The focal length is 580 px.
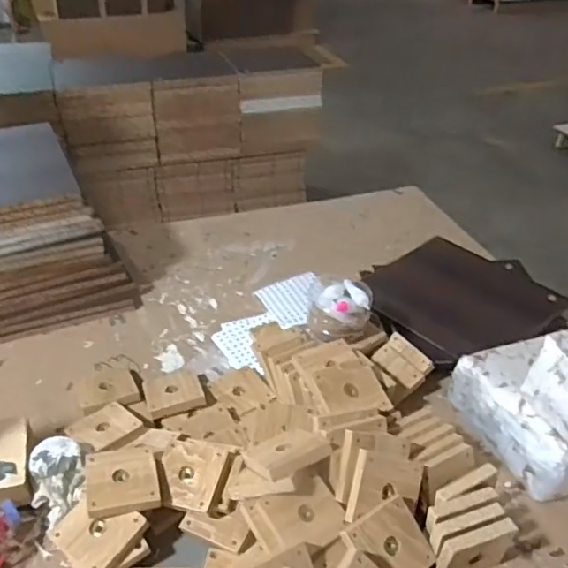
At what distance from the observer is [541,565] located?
65.4cm

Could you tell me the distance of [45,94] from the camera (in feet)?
5.907

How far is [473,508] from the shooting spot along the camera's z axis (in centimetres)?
62.3

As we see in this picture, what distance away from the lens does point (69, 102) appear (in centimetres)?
180.7

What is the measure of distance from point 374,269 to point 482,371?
14.74 inches

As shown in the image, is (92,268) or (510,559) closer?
(510,559)

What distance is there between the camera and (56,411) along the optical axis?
2.681 feet

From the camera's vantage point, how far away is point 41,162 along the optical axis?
0.996 metres

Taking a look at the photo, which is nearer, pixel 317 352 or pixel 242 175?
pixel 317 352

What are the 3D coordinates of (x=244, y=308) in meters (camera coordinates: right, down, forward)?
(-0.071, 0.047, 1.019)

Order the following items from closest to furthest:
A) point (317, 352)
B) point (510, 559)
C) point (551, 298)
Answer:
point (510, 559), point (317, 352), point (551, 298)

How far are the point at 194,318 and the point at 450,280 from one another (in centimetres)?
46.8

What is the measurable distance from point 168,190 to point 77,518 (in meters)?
1.515

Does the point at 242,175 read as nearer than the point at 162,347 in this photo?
No

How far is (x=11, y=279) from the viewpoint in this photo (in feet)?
2.994

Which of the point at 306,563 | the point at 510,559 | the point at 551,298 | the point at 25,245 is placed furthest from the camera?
the point at 551,298

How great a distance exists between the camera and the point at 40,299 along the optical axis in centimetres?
94.1

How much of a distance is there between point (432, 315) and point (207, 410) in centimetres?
44.3

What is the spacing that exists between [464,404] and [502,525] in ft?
0.715

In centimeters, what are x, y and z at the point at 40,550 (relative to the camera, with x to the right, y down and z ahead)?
(-29.0, 31.6, 63.6)

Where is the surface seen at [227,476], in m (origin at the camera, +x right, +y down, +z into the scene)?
(-0.069, 0.234, 0.673)

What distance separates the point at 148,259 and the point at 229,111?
991 mm

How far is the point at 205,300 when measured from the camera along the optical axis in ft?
3.393
